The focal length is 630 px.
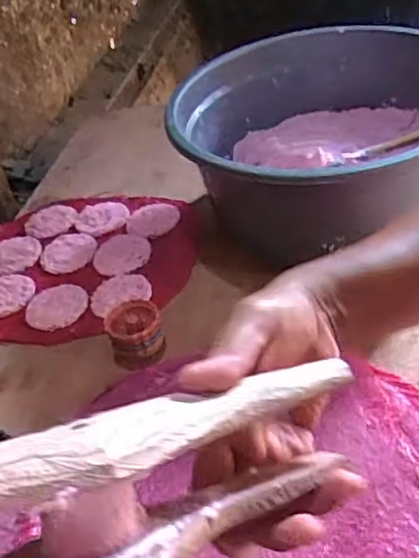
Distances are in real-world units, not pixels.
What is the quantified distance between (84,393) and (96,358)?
5.0cm

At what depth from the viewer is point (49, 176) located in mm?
1154

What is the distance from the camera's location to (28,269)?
3.060 feet

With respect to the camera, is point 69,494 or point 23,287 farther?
point 23,287

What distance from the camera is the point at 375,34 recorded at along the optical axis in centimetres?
92.7

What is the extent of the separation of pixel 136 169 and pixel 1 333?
375mm

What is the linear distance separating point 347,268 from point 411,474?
263 mm

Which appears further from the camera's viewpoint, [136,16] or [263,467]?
[136,16]

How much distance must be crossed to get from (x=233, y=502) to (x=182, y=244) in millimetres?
672

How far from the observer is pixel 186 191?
1.000 m

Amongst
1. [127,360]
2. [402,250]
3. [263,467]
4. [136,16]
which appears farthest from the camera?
[136,16]

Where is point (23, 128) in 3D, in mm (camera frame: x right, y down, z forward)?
(-396, -321, 1384)

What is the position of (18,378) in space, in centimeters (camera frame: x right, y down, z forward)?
(-22.5, 11.8, 76.3)

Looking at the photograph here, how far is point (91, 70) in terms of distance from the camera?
1.692 m

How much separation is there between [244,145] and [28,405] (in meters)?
0.493

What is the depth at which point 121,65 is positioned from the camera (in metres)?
1.791

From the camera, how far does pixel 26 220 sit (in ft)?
3.367

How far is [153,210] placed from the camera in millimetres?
968

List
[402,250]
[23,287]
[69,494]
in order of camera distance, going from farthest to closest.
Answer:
[23,287], [402,250], [69,494]

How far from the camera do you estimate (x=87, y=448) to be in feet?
0.720

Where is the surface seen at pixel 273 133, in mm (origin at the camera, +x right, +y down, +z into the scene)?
(101, -228, 987)

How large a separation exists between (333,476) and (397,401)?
0.336 metres

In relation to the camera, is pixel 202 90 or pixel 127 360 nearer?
pixel 127 360
